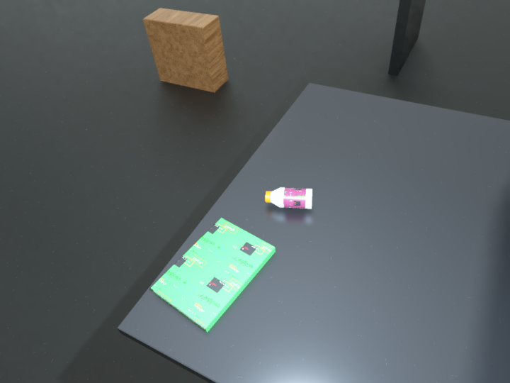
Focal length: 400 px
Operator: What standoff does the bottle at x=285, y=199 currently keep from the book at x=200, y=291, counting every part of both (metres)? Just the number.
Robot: 0.10
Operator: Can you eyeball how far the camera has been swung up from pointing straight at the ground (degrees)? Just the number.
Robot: 45
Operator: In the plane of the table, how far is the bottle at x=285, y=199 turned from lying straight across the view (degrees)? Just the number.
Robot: 9
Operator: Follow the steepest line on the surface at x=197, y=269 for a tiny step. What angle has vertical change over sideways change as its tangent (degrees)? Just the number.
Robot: 0
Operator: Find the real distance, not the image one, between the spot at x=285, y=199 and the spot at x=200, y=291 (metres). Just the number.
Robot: 0.31
